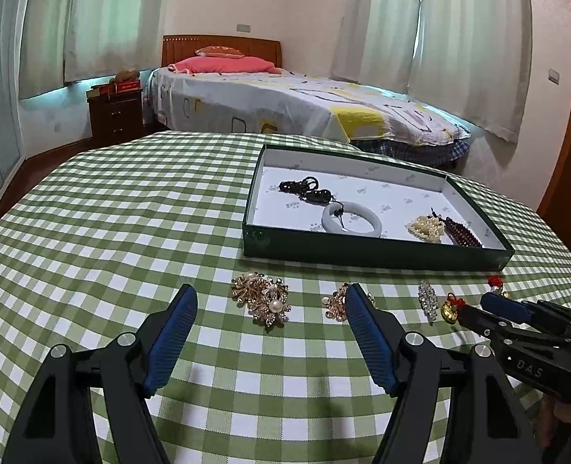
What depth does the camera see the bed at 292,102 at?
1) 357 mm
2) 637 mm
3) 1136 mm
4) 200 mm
2
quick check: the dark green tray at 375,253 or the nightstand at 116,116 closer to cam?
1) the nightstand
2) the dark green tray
2
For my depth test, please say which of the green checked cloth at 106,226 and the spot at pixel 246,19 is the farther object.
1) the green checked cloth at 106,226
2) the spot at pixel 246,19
2
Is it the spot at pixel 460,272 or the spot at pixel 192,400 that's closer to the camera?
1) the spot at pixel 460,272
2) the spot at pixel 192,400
2
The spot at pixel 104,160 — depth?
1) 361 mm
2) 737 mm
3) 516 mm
1
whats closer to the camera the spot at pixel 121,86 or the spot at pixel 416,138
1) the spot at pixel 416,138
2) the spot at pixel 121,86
1
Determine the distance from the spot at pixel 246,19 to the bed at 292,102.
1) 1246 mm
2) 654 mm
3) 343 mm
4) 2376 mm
4
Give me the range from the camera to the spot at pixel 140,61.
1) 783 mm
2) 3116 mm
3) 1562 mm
3
